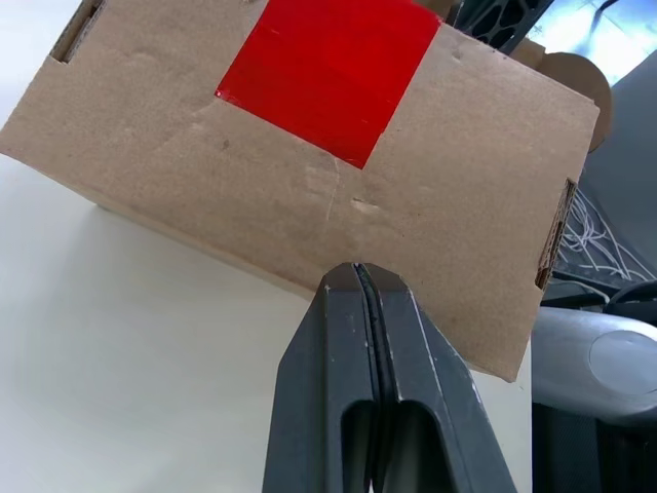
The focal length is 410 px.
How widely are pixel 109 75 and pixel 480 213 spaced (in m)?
0.101

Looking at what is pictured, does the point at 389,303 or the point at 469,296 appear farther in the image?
the point at 469,296

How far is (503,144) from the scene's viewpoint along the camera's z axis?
110 mm

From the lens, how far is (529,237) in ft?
0.353

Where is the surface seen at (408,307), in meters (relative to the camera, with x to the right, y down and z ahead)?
(0.014, 0.010, 0.071)

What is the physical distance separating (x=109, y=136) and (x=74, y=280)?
0.062 meters

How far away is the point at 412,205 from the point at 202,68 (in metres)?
0.064

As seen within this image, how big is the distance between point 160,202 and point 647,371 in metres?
0.371

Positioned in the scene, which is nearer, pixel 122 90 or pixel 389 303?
pixel 389 303

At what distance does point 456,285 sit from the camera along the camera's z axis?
4.03 inches

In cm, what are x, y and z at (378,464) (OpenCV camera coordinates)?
(0.8, 3.4, 6.3)

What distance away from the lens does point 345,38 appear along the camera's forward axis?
109 mm

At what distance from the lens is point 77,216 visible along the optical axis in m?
0.141

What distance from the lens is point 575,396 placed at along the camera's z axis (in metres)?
0.331

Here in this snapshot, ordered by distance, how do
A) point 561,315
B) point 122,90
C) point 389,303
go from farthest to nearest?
point 561,315 > point 122,90 > point 389,303

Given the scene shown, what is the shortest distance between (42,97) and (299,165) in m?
0.063

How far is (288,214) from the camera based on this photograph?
0.100 metres

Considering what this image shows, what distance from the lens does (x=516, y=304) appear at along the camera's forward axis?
10.3 centimetres

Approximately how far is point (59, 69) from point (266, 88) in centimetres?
5.0

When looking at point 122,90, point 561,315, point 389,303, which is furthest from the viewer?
point 561,315

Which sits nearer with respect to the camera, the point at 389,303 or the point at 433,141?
the point at 389,303

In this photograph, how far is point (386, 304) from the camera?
0.233ft

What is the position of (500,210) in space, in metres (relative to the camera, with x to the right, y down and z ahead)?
(0.047, -0.010, 0.108)
